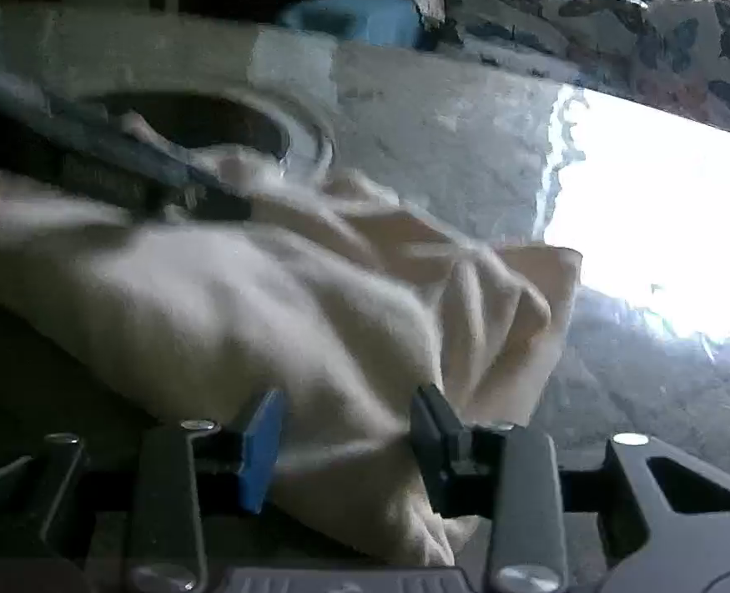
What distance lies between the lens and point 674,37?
1492 millimetres

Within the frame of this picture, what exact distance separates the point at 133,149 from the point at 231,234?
52 millimetres

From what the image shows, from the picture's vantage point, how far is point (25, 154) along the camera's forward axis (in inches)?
6.97

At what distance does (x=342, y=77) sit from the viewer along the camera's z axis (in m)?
0.521

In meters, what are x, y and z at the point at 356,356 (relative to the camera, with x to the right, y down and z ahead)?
(-0.002, 0.018, 0.183)

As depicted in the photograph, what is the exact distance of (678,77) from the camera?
4.960 ft

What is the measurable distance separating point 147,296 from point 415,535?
11.5 cm

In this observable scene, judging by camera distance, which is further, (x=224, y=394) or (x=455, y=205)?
(x=455, y=205)

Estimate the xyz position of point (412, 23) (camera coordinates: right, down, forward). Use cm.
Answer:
(13.5, -74.2, 158.9)

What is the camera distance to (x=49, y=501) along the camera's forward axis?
0.071m

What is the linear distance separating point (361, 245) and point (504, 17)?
165.3 cm

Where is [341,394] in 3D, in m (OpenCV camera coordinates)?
(-0.006, 0.026, 0.165)

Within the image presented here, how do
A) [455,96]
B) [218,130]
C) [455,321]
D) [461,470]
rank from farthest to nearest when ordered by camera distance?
[455,96]
[218,130]
[455,321]
[461,470]

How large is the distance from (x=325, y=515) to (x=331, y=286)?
0.077 m

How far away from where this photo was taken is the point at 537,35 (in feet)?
5.335

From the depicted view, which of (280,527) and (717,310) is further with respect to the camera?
(717,310)

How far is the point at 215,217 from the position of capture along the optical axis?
0.261 meters

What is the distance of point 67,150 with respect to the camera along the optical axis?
0.181m

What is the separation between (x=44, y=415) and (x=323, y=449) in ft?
0.349

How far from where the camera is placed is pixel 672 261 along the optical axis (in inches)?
12.45

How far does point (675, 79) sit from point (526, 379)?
1.658m

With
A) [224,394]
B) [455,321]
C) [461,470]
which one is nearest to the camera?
[461,470]

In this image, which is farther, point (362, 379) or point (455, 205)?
point (455, 205)
